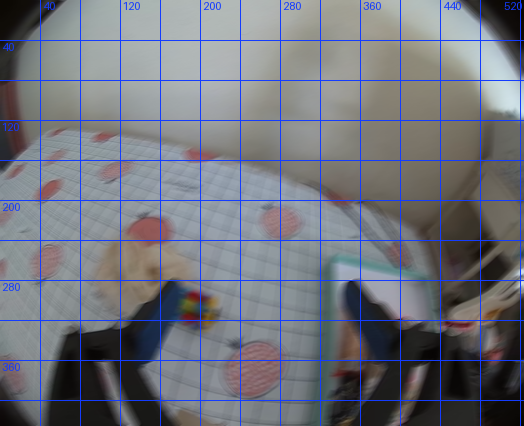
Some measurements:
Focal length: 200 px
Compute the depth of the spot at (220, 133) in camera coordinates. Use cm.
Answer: 42.2 cm.
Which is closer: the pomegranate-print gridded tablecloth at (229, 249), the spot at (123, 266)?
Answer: The spot at (123, 266).
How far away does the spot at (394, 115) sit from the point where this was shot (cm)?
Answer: 30.3 cm.
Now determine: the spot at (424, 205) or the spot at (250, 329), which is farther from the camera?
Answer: The spot at (424, 205).
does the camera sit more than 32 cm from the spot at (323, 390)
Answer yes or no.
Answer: No.
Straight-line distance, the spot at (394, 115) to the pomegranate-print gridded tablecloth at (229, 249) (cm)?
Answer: 41.1 cm.
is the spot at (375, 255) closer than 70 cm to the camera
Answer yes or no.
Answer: Yes.
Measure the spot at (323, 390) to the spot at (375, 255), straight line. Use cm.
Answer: 24.8 cm.
